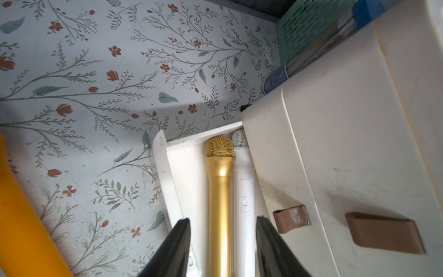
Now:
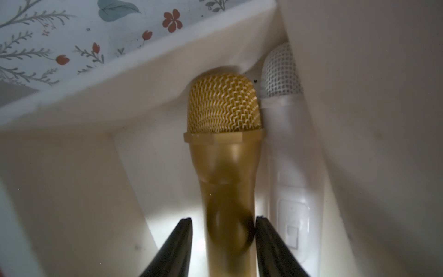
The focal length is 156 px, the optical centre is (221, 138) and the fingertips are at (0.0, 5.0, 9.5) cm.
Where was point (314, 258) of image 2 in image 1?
[252, 209]
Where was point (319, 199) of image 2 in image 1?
[253, 182]
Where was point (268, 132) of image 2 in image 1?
[236, 159]
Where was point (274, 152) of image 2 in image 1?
[237, 167]
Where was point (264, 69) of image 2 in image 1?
[233, 136]
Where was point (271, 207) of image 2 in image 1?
[236, 188]
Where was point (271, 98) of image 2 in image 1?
[237, 147]
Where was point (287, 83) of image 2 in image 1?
[242, 143]
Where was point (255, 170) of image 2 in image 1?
[232, 173]
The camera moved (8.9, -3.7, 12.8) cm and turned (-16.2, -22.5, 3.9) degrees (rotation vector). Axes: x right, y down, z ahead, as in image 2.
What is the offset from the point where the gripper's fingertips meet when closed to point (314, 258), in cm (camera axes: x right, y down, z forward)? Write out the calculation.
Same point in image 1: (252, 209)
Lens distortion: small
Corrected for the turn = (252, 209) rotated by (16.2, 22.5, -3.9) degrees = (323, 163)
Disparity in y = 163 - 258 = -95 px
Pixels from centre = 163 - 138 = 25 px
Depth = (focal length · move down - pixels from centre · move ahead) / disparity = (156 · (-3.7) - 25 · 12.8) / (-95) = (-577.2 - 320) / (-95) = -897.2 / (-95) = 9.4 cm
Right of the camera ≈ 5.7 cm
Down from the camera ≈ 6.9 cm
Offset = (right, down, depth) - fingertips = (5.7, 6.9, 9.4) - (0.0, 5.0, 9.5) = (5.7, 1.9, -0.1) cm
Between the fingers? no
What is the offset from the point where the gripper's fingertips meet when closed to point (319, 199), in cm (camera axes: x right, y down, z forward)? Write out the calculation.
Same point in image 1: (253, 182)
Lens distortion: small
Corrected for the turn = (253, 182) rotated by (16.2, 22.5, -3.9) degrees = (326, 135)
Disparity in y = 135 - 199 = -64 px
Pixels from centre = 135 - 138 = -3 px
Depth = (focal length · move down - pixels from centre · move ahead) / disparity = (156 · (-3.7) - (-3) · 12.8) / (-64) = (-577.2 - (-38.4)) / (-64) = -538.8 / (-64) = 8.4 cm
Right of the camera ≈ 5.4 cm
Down from the camera ≈ 3.1 cm
Offset = (right, down, depth) - fingertips = (5.4, 3.1, 8.4) - (0.0, 5.0, 9.5) = (5.4, -1.9, -1.1) cm
Between the fingers? no
